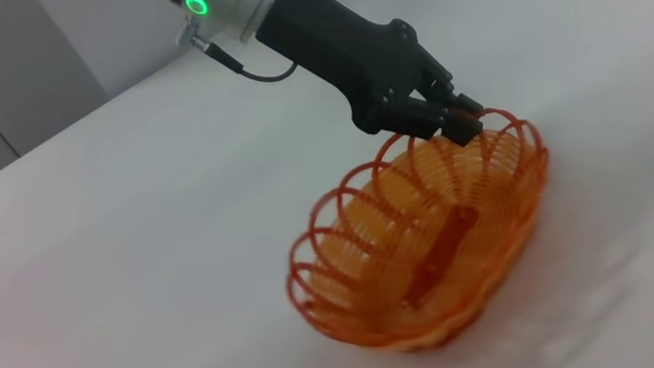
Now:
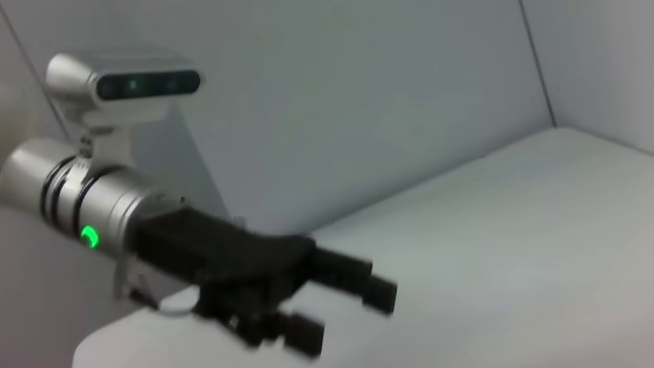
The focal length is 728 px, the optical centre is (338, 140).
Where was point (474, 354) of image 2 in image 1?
[317, 131]
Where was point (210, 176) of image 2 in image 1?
[56, 28]
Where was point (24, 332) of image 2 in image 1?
out of view
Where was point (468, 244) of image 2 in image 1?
hidden
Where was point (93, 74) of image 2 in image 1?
out of view
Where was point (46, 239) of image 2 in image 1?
out of view
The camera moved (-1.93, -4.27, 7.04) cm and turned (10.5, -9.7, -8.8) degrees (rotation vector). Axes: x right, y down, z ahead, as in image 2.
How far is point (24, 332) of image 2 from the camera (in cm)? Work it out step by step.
Same point in image 1: out of view, so can't triangulate
Estimated depth ≈ 89.6 cm
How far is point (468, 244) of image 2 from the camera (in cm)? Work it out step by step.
Same point in image 1: hidden, so can't triangulate
Estimated depth ≈ 65.5 cm
